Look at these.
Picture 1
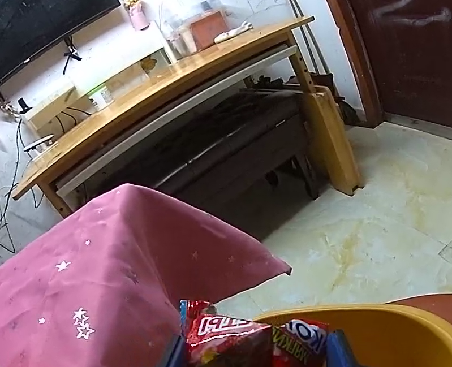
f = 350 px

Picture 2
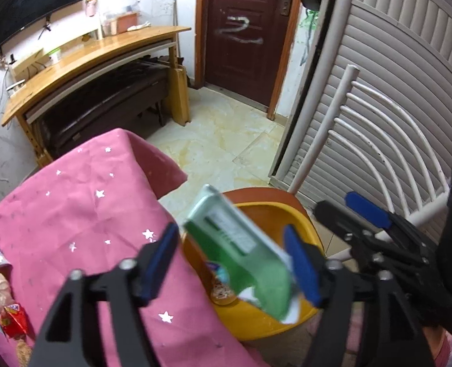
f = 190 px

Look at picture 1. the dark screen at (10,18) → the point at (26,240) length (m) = 1.1
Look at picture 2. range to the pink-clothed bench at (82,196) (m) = 0.2
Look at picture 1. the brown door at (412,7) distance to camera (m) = 1.2
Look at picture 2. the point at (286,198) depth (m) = 0.6
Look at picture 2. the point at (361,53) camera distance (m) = 0.4
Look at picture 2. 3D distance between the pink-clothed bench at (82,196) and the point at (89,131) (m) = 0.9
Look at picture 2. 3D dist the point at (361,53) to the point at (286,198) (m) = 0.6
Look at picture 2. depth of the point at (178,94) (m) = 1.2
